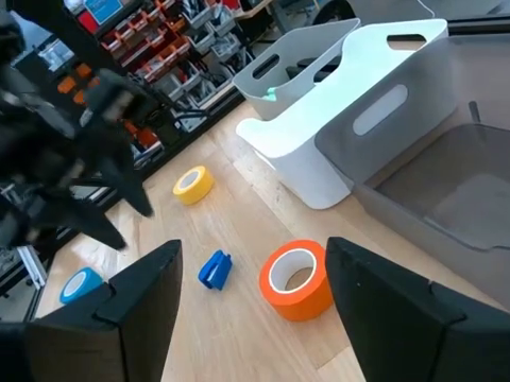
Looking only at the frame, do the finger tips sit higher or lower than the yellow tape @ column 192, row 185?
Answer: lower
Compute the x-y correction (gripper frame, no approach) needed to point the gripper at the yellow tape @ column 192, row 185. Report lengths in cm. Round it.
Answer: left 5cm / down 11cm
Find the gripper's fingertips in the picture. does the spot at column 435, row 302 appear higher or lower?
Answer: lower
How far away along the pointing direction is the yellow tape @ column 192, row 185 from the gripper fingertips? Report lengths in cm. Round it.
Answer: ~39cm
